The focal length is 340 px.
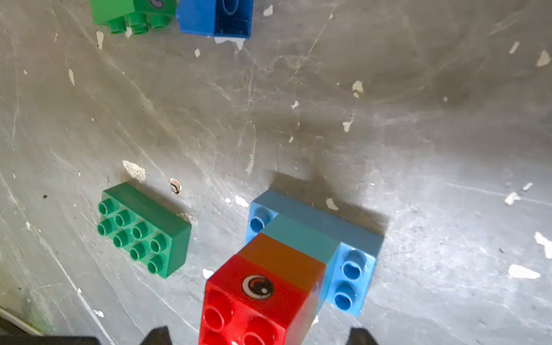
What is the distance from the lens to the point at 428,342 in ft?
0.58

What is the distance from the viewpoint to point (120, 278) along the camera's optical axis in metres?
0.28

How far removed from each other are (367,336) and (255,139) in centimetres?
11.5

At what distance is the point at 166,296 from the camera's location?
0.26 metres

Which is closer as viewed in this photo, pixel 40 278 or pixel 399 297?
pixel 399 297

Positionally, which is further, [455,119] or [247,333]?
[455,119]

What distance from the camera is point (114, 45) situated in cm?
21.4

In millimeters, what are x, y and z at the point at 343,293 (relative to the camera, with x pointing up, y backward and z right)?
(-50, -160, 30)

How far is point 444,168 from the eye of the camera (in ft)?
0.50

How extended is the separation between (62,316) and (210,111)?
0.28 metres

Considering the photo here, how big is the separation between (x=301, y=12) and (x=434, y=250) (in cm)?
11.8

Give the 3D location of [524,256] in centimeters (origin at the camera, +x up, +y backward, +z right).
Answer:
(-3.1, -14.8, 9.9)

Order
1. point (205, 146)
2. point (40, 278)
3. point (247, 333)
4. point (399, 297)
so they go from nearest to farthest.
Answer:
point (247, 333)
point (399, 297)
point (205, 146)
point (40, 278)

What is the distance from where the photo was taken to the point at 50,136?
0.888 feet

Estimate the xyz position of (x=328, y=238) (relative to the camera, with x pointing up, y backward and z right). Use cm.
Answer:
(-2.7, -15.9, 2.3)

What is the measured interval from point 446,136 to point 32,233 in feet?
1.18

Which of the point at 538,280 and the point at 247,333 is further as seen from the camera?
the point at 538,280

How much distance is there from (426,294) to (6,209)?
15.02 inches

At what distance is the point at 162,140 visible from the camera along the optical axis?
217 mm

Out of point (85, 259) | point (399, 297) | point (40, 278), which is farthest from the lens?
point (40, 278)

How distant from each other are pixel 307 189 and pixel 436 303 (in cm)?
7.6

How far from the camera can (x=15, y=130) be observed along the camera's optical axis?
0.954 feet

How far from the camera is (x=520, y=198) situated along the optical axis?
143 millimetres
